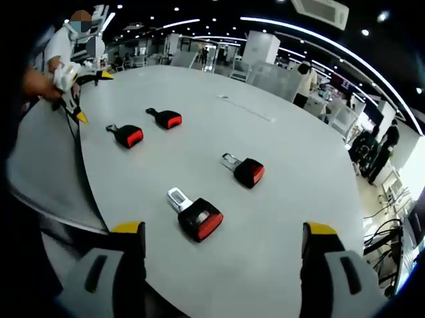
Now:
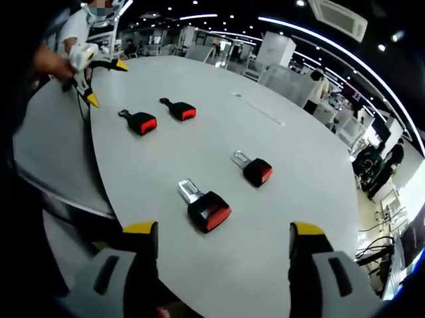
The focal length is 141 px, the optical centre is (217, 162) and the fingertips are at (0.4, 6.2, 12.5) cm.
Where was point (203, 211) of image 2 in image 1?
[193, 219]
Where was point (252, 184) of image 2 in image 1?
[243, 185]
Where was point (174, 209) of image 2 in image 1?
[164, 218]
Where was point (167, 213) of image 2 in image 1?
[157, 223]
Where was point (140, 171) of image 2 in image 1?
[129, 184]
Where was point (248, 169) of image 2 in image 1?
[238, 171]
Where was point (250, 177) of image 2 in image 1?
[241, 179]
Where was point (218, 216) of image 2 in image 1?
[210, 224]
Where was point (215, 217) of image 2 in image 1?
[206, 225]
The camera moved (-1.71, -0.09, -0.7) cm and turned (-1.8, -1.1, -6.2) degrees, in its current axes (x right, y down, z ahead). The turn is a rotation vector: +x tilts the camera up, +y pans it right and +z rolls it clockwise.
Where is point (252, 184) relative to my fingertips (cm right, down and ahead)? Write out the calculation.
Same point in image 1: (243, 185)
Lens distortion: small
Corrected for the turn = (243, 185) rotated by (1.8, 1.1, 6.2) degrees = (243, 183)
Parallax in x = 243 − 252 = -9 px, too small to triangulate
Depth ≈ 26.2 cm
Right of the camera ≈ 6.6 cm
Down from the camera ≈ 4.3 cm
Offset = (right, down, depth) − fingertips = (6.6, 4.3, 26.2) − (0.4, 6.2, 12.5) = (6.2, -1.9, 13.7) cm
Between the fingers? no
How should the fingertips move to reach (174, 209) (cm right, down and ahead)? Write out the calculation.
Same point in image 1: (164, 218)
Lens distortion: too large to triangulate
Depth ≈ 19.4 cm
Right of the camera ≈ -6.4 cm
Down from the camera ≈ 7.0 cm
Offset = (right, down, depth) − fingertips = (-6.4, 7.0, 19.4) − (0.4, 6.2, 12.5) = (-6.8, 0.8, 6.9) cm
Between the fingers? no
